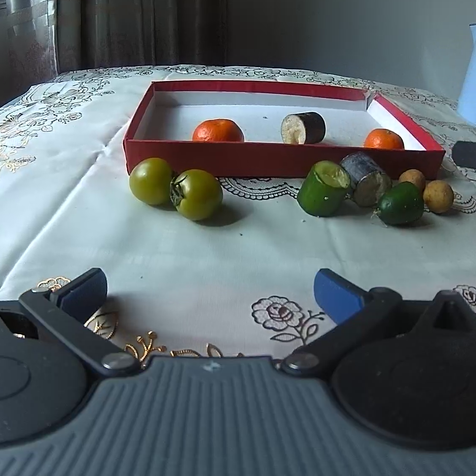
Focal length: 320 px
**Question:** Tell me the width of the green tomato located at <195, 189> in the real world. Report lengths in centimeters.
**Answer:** about 3.3cm

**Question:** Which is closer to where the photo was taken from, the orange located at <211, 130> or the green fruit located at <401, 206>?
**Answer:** the green fruit

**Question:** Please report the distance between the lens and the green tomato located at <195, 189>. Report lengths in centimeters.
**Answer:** about 20.0cm

